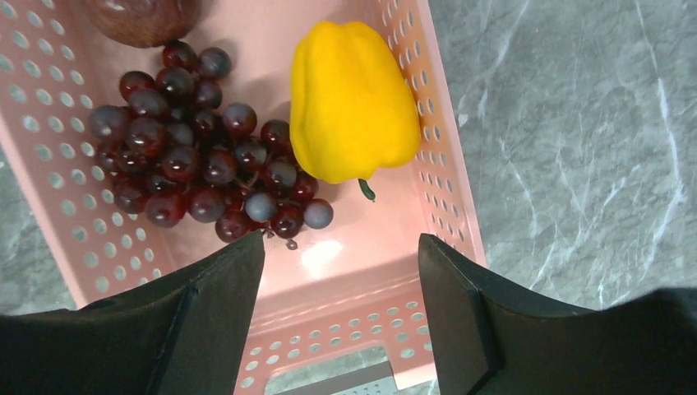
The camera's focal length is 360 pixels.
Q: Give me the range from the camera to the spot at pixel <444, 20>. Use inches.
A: 9.8 in.
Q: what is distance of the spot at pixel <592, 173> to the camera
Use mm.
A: 277 mm.
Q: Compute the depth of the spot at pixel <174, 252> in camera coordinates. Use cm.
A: 25.9 cm.
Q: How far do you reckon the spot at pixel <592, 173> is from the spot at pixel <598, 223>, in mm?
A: 42 mm.
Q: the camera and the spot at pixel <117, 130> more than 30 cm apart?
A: Nope.
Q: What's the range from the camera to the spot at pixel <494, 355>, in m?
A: 0.070 m.
